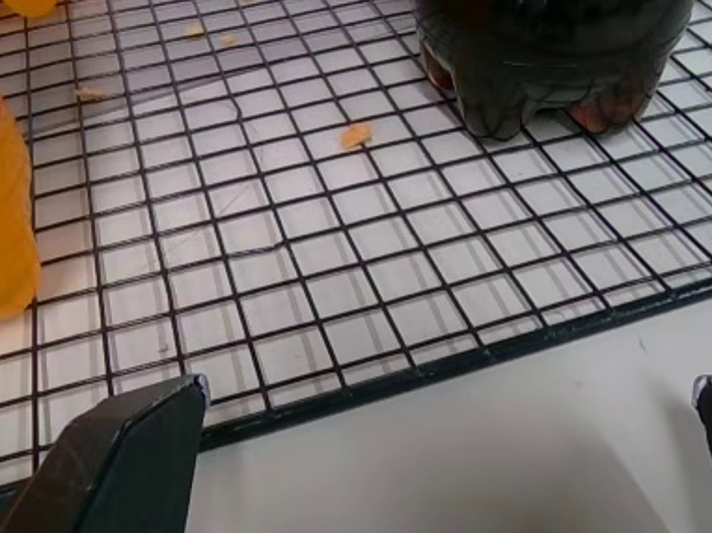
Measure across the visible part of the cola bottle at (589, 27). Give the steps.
Actual size ~ 5.6 cm
Endpoints: (420, 27), (684, 27)
Size in the image = 684 - 420 = 264 px
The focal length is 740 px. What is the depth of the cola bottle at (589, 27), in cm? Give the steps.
Distance from the camera = focal length * actual size / size in the image = 740 * 5.6 / 264 = 15.7 cm
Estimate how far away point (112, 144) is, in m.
0.19
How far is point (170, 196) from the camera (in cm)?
17.0
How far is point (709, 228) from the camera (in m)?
0.15
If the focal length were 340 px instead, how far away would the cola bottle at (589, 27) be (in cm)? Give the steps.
Distance from the camera = focal length * actual size / size in the image = 340 * 5.6 / 264 = 7.2 cm
